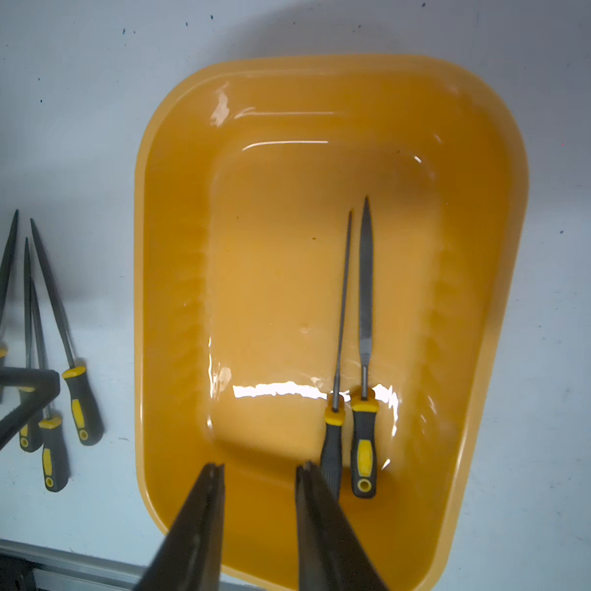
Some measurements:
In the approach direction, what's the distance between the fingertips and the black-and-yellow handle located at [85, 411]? Roughly 13.7 centimeters
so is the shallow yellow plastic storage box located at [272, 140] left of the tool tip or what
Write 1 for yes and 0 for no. 0
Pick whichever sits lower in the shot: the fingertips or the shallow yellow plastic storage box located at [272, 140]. The fingertips
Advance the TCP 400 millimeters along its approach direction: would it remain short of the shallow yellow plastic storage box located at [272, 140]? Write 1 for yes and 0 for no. 0
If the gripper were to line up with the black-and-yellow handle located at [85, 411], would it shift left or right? Left
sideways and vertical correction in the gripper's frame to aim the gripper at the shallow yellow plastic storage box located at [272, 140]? Right 1.0 centimeters; up 7.5 centimeters
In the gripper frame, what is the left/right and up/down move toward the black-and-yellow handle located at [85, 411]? Left 13.8 centimeters; down 11.2 centimeters
